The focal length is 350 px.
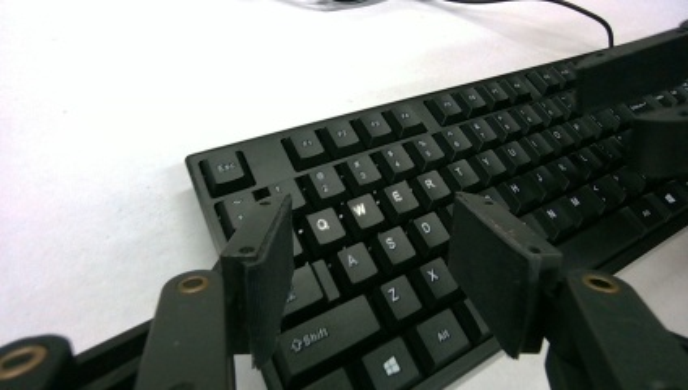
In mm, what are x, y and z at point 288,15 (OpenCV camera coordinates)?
(-39, -127, 249)

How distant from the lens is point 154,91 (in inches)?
7.54

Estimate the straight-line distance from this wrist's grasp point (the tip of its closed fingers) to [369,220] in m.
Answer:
0.038

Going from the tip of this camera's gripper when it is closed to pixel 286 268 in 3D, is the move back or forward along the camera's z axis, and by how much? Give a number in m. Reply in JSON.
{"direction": "back", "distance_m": 0.025}

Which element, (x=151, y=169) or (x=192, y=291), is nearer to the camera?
(x=192, y=291)

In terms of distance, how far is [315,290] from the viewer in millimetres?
132

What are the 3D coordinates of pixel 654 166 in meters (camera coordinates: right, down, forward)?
(0.109, -0.010, 0.122)

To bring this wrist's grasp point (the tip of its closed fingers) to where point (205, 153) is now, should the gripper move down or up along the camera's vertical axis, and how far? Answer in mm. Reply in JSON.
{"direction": "up", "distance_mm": 25}

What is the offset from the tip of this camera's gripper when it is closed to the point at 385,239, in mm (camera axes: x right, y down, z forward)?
(7, 12, 35)

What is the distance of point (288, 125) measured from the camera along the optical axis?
19.6cm

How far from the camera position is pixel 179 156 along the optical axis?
17.4cm

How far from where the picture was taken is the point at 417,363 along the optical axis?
13.0 cm

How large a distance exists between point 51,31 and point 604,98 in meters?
0.292

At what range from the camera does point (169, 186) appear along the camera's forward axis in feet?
0.541

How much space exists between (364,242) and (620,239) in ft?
0.434

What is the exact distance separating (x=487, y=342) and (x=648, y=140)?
9.2 cm

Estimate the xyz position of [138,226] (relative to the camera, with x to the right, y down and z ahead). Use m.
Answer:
(-0.089, 0.014, 0.152)

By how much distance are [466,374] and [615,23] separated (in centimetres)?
38.0

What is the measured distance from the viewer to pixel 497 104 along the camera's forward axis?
20.5cm

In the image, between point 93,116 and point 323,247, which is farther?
point 93,116

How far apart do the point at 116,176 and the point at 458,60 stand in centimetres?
23.2

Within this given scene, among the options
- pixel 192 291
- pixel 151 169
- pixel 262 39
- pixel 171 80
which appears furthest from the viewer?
pixel 262 39

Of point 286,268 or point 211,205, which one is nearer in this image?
point 286,268

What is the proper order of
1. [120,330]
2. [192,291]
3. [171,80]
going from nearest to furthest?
1. [192,291]
2. [120,330]
3. [171,80]

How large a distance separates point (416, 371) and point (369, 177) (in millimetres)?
80

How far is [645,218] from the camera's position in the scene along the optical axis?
184 millimetres

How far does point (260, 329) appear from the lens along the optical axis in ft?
0.233
